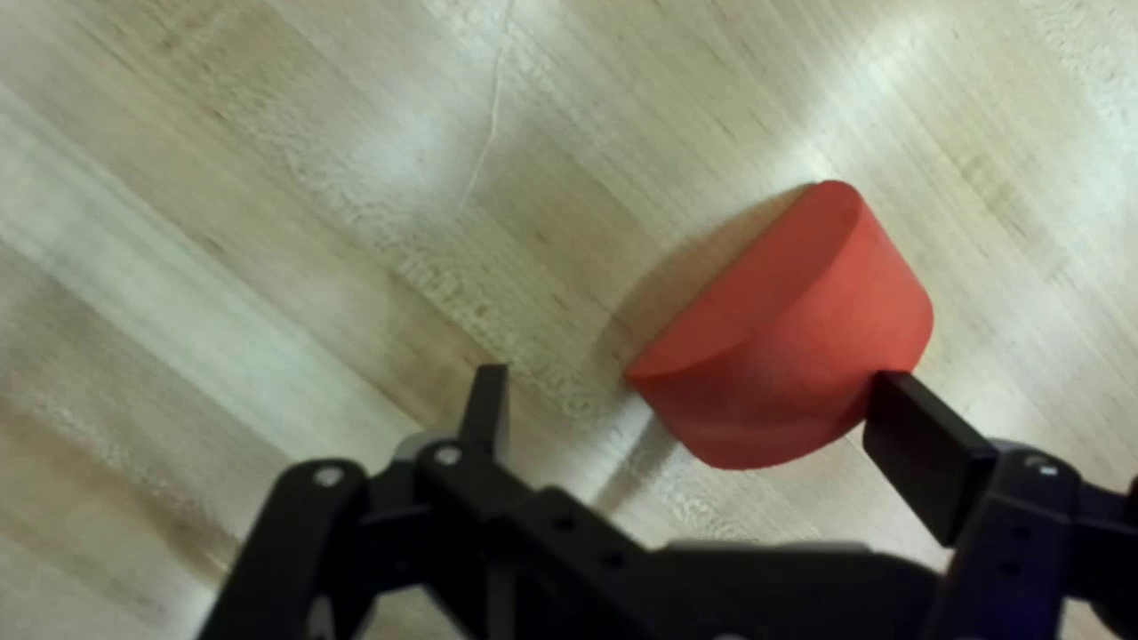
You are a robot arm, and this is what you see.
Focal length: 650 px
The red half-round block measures 7.2 cm across.
